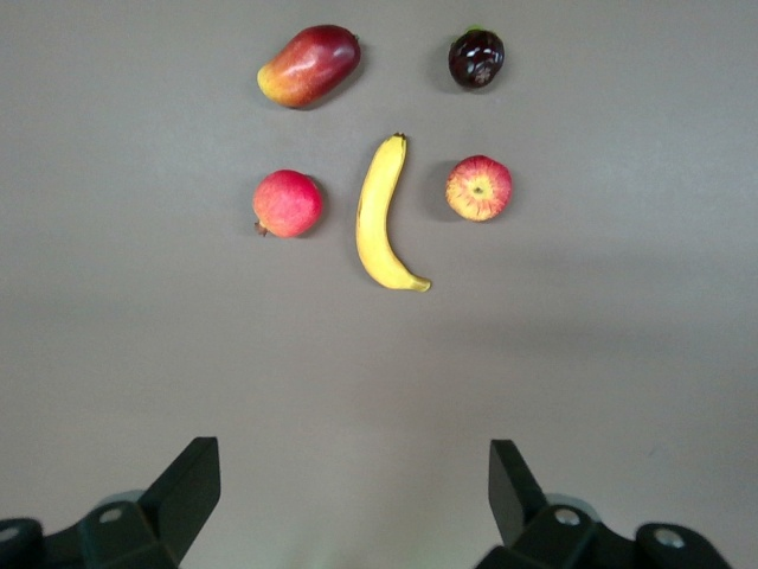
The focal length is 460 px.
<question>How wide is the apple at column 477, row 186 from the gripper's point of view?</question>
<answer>My estimate is 2.8 inches.</answer>
